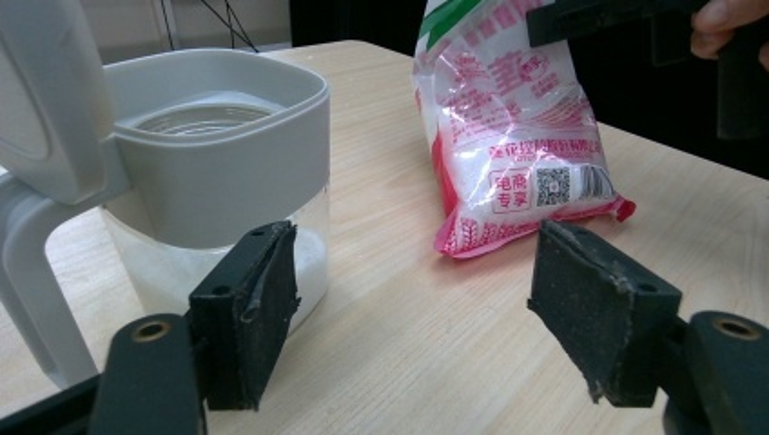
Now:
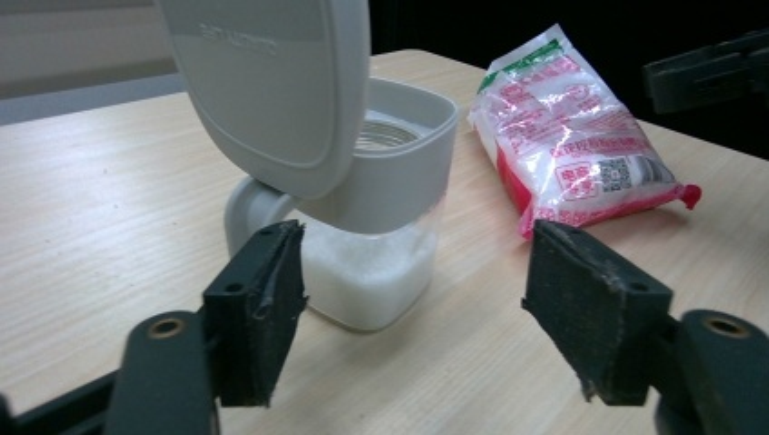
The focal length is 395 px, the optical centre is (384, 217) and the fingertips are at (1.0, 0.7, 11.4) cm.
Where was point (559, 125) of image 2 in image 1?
[507, 117]
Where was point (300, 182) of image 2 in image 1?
[49, 179]
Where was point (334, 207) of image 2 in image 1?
[147, 214]
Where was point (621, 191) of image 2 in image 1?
[556, 205]
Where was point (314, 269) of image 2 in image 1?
[153, 291]
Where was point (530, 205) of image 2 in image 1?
[455, 212]
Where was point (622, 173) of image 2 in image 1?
[562, 185]
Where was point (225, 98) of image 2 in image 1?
out of view
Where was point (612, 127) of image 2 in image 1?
[565, 123]
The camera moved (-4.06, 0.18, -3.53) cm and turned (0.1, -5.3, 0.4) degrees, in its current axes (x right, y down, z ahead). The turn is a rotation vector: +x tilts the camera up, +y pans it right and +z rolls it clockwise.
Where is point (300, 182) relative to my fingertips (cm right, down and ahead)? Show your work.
In image 1: (49, 179)
Lens distortion: small
Without the rotation = (49, 179) rotated by (-0.1, 5.3, -0.4) degrees = (107, 184)
Shift in x = 107 - 300 = -193 px
Pixels from centre = 107 - 384 = -277 px
Depth = (focal length * move right - pixels from centre * move ahead) / shift = (395 * (-4.06) - (-277) * (-3.53)) / (-193) = (-1603.7 - 977.81) / (-193) = -2581.51 / (-193) = 13.4 cm
Right of the camera = (x - centre x) * depth / focal length = (300 - 384) * 13.4 / 395 = -2.8 cm
Down from the camera = (y - centre y) * depth / focal length = (182 - 217) * 13.4 / 395 = -1.2 cm
Offset = (right, down, depth) - fingertips = (-2.8, -1.2, 13.4) - (1.0, 0.7, 11.4) = (-3.8, -1.9, 2.0) cm
If I closed now, would that point be between the fingertips? no
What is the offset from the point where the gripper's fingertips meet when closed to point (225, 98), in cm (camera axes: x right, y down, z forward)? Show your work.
In image 1: out of view, so can't triangulate
Estimated depth ~ 12.8 cm
Right of the camera = (x - centre x) * depth / focal length = (225 - 384) * 12.8 / 395 = -5.2 cm
Down from the camera = (y - centre y) * depth / focal length = (98 - 217) * 12.8 / 395 = -3.9 cm
Offset = (right, down, depth) - fingertips = (-5.2, -3.9, 12.8) - (1.0, 0.7, 11.4) = (-6.2, -4.6, 1.4) cm
If I closed now, would that point be between the fingertips? no
